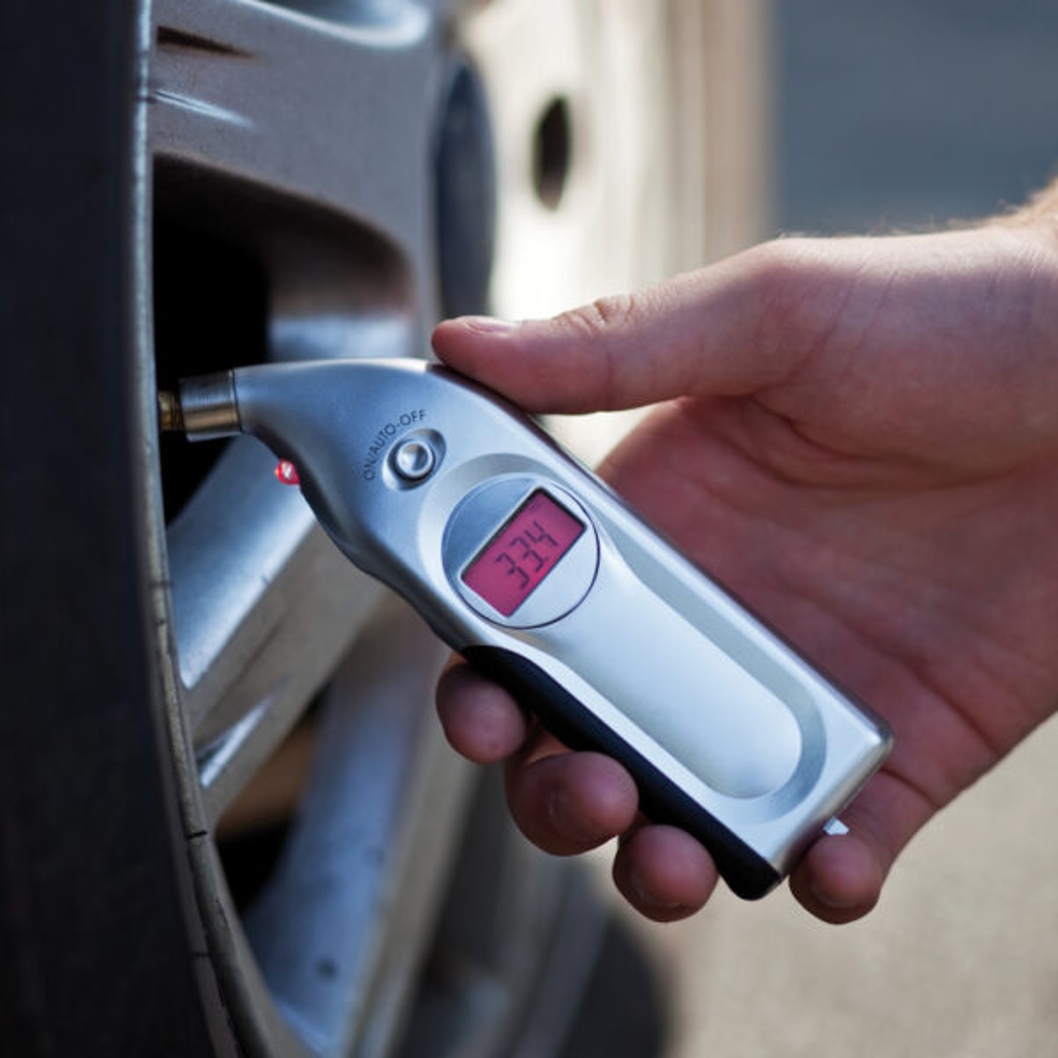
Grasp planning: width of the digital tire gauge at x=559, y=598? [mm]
39 millimeters

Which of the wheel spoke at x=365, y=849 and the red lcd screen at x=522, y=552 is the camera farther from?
the wheel spoke

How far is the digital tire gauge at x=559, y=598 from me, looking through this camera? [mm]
420 millimeters

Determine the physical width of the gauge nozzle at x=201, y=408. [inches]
0.5 inches

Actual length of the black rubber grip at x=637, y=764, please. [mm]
73 millimeters

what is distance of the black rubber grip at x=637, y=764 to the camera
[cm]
41.6 centimeters

